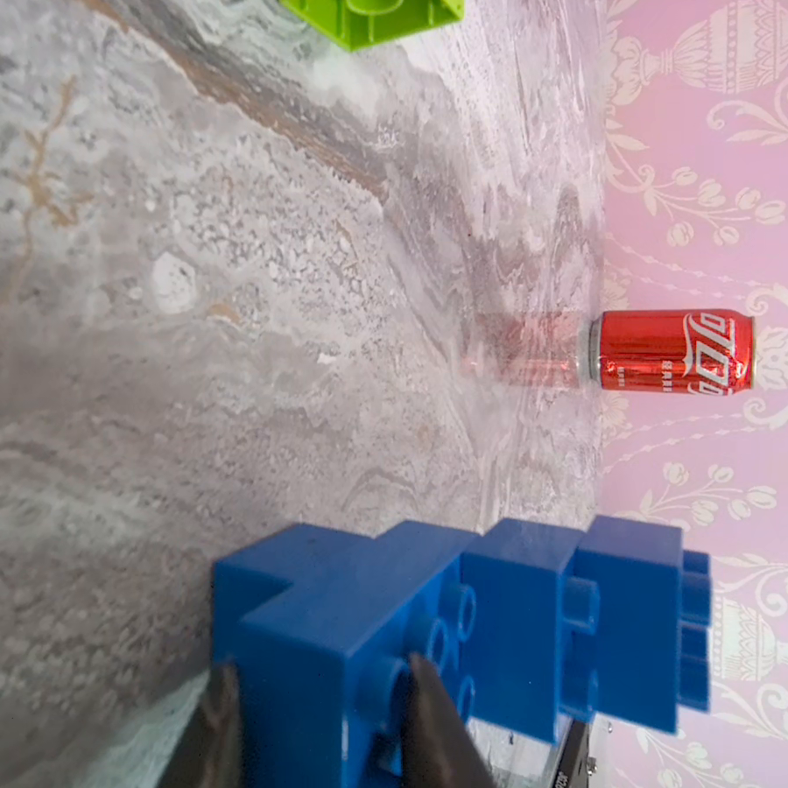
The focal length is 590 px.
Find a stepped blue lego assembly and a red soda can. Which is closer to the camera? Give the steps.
Stepped blue lego assembly: at (555, 619), depth ≈ 11.1 cm
Red soda can: at (660, 349), depth ≈ 47.6 cm
Comparison: 11.1 < 47.6
Answer: stepped blue lego assembly
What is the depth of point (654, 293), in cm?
62.3
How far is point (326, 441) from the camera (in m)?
0.15
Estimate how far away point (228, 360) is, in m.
0.12
